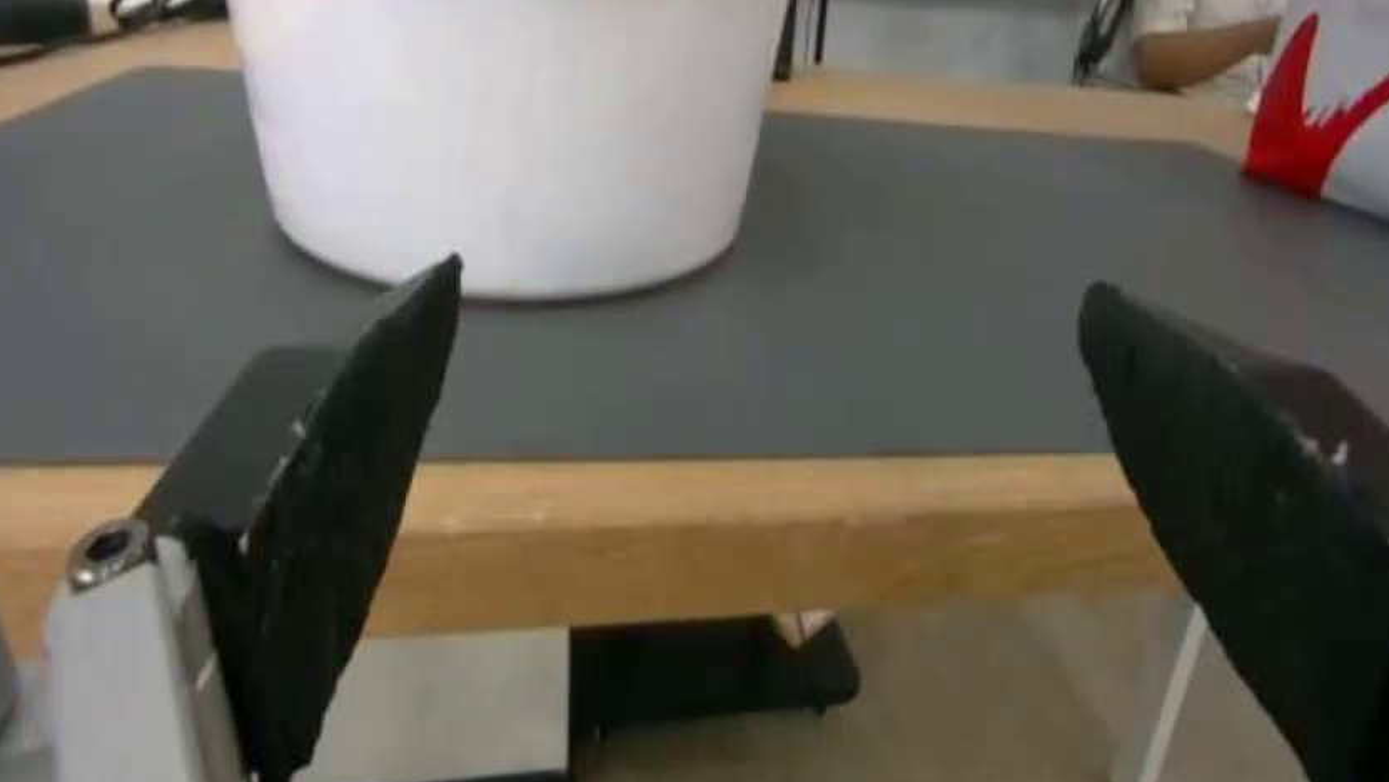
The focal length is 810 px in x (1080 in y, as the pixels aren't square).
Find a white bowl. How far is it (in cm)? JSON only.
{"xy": [525, 94], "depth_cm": 25.6}
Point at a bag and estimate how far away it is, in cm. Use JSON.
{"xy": [1383, 111], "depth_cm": 48.4}
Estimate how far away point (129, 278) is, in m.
0.280
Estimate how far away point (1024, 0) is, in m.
3.276
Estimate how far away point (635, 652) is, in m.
1.241
